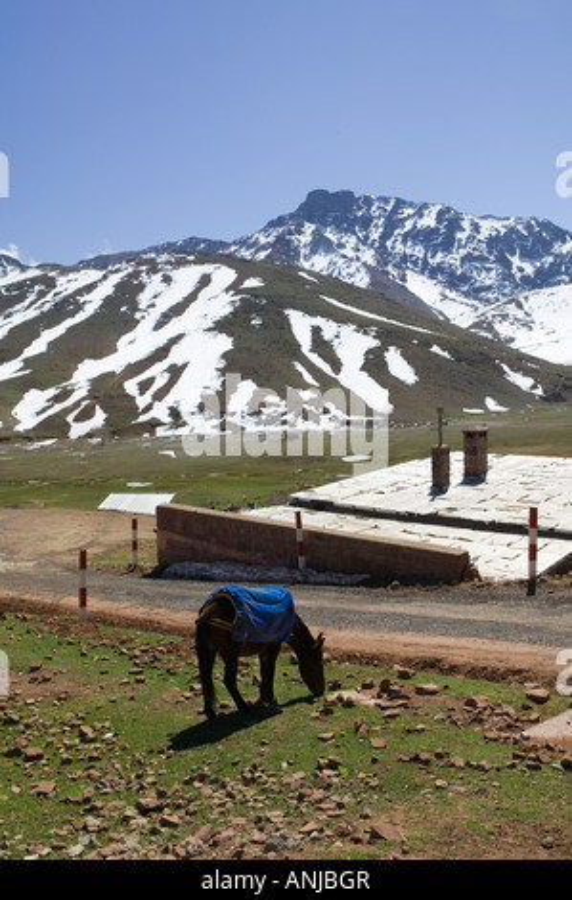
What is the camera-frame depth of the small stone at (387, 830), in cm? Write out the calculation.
Opposite edges: (369, 828), (403, 834)
True size across the view ~ 26.3 cm
Size in pixels = sqrt((403 - 369)**2 + (834 - 828)**2) = 35 px
Focal length ~ 770 px
Distance from the camera = focal length * true size / size in pixels = 770 * 26.3 / 35 = 578.6 cm
